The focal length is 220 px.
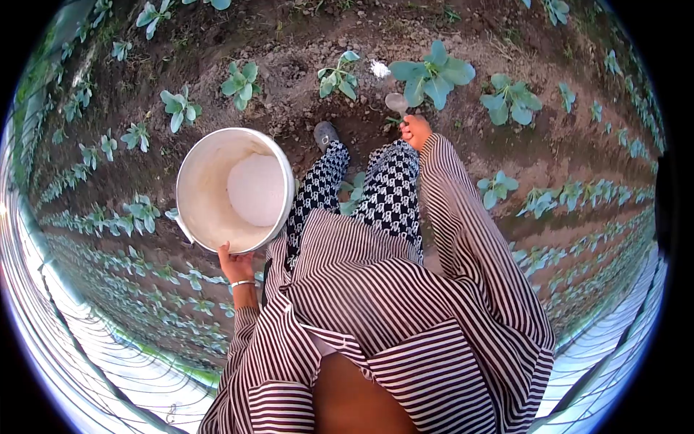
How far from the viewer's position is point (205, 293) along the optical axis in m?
1.79

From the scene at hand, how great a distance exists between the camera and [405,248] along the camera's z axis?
1.444 feet

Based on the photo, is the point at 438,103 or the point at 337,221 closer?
the point at 337,221

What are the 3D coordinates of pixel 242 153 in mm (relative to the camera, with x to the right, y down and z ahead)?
(-290, -168, 646)

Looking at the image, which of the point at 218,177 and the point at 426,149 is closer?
the point at 426,149

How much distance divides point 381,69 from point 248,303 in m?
0.90

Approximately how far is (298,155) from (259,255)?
2.023 ft

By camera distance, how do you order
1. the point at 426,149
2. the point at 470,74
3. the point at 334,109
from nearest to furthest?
the point at 426,149, the point at 470,74, the point at 334,109

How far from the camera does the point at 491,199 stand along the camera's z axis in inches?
42.31

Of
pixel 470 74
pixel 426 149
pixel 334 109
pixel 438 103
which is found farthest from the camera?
pixel 334 109

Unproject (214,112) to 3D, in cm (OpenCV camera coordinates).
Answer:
(-61.4, -48.1, 93.7)

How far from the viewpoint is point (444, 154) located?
1.331 ft

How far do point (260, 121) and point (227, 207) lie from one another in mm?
520

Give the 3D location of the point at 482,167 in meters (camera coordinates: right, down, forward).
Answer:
(0.838, -0.223, 1.036)

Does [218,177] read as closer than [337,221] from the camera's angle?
No

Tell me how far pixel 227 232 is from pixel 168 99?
31.42 inches

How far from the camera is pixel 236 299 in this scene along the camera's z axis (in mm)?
428

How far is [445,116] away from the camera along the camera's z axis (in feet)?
3.08

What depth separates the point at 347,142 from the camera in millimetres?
1111

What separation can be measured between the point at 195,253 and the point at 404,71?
1.88 meters

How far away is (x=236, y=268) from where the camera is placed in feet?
1.53

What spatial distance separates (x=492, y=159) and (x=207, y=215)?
140.7 cm

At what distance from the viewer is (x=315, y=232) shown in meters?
0.47
